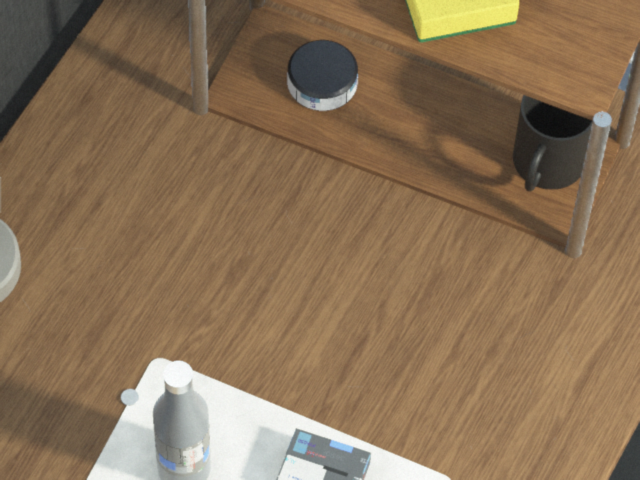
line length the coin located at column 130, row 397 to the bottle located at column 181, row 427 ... 0.6 feet
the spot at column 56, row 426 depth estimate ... 9.2 feet
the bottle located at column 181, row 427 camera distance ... 8.7 feet
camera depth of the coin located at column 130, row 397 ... 9.3 feet
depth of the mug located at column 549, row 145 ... 9.4 feet
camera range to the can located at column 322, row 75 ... 9.8 feet
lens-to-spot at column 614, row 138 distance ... 9.8 feet
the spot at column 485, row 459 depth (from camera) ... 9.2 feet
